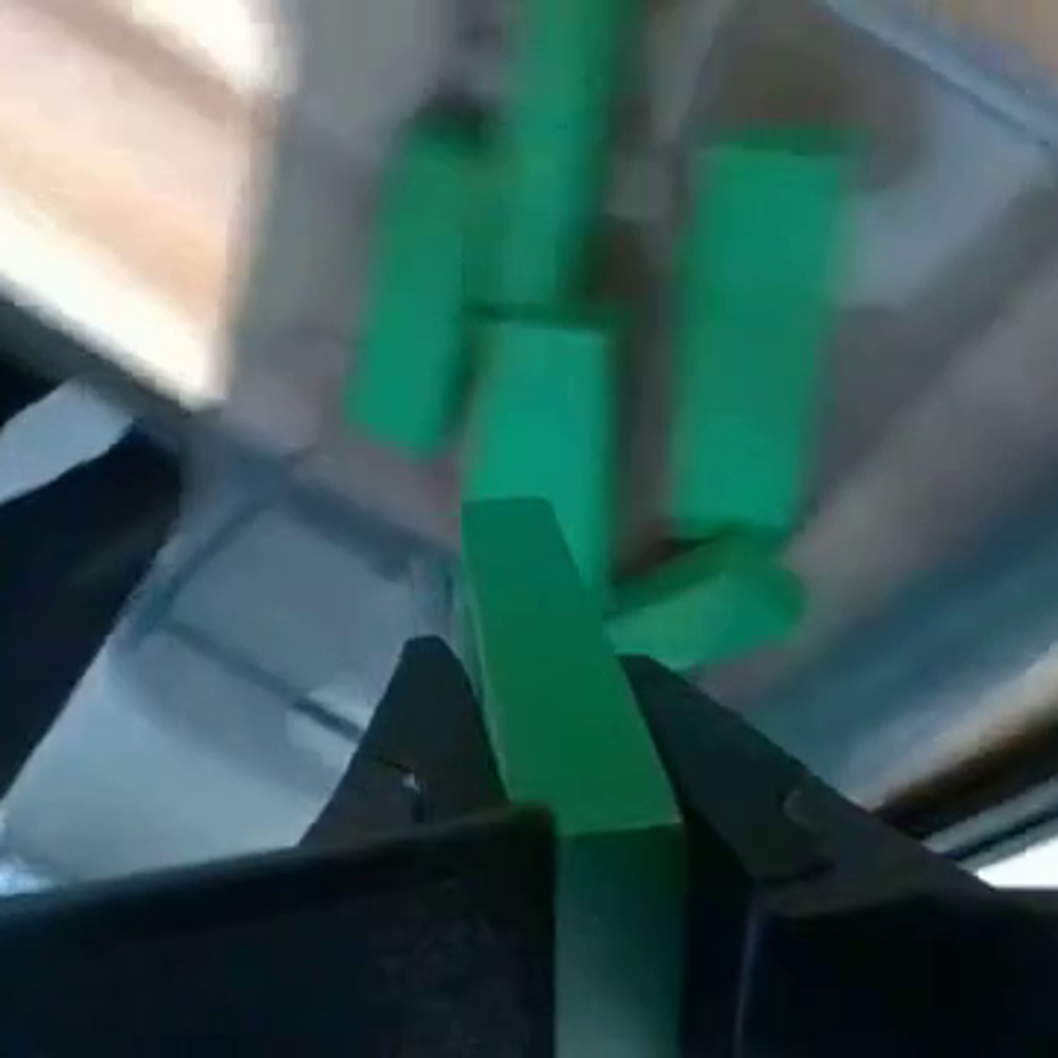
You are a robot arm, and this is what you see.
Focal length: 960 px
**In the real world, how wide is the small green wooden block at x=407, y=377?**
0.022 metres.

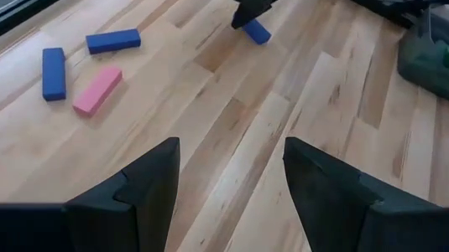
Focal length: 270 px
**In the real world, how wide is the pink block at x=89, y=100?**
0.026 metres.

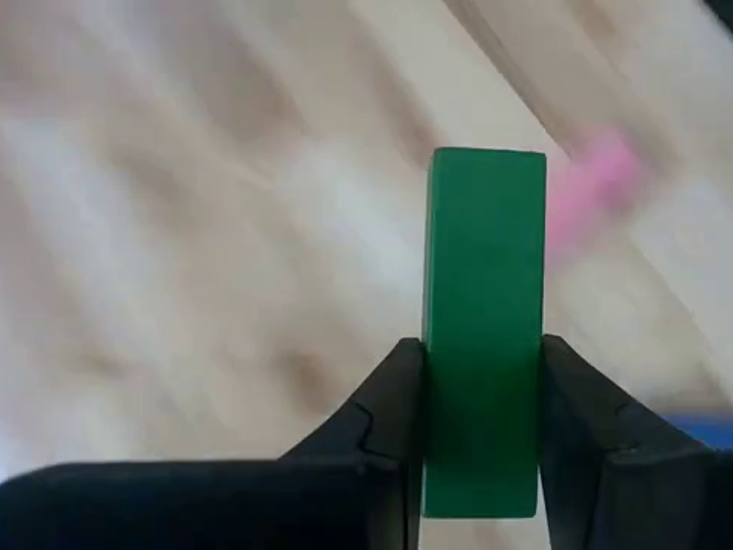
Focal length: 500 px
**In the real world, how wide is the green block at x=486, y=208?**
0.023 metres.

